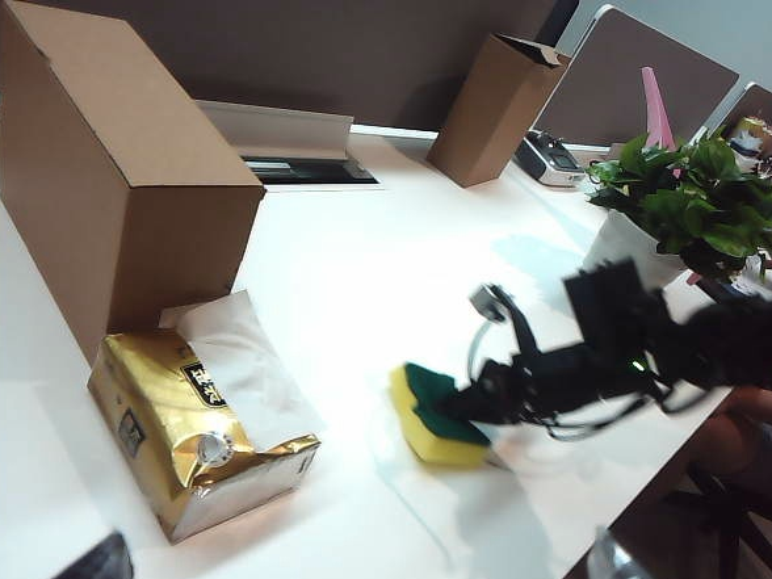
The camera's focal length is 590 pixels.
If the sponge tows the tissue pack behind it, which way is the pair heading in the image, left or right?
right
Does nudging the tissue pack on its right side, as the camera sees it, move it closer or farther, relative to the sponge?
farther
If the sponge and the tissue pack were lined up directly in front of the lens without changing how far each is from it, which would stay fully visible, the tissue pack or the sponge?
the tissue pack
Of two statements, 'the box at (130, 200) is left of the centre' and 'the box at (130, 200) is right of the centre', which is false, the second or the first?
the second
